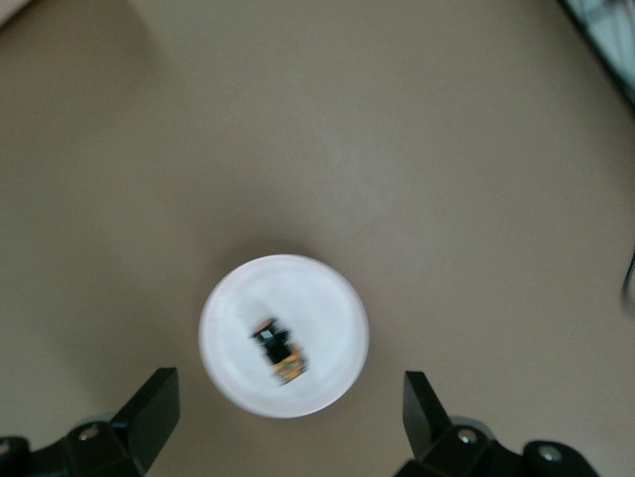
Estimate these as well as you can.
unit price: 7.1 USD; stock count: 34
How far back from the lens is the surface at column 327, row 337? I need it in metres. 0.437 meters.
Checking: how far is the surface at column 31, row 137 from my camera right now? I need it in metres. 0.439 meters.
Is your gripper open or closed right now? Your gripper is open, with its two fingers spread wide apart.
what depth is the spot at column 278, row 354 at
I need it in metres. 0.412 meters.
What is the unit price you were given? The unit price is 7.1 USD.
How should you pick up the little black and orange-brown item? Gently, gripping it by its sides.
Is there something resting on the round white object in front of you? Yes, a small item.
